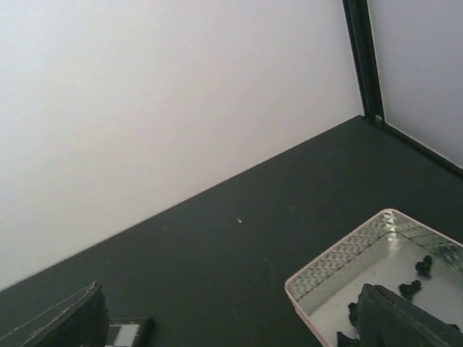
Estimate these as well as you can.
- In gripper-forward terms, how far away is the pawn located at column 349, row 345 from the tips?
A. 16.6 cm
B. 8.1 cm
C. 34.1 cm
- A.
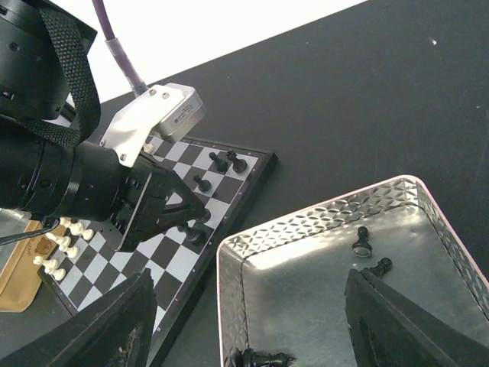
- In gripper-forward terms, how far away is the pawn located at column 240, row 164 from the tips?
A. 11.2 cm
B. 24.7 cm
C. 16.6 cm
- B.
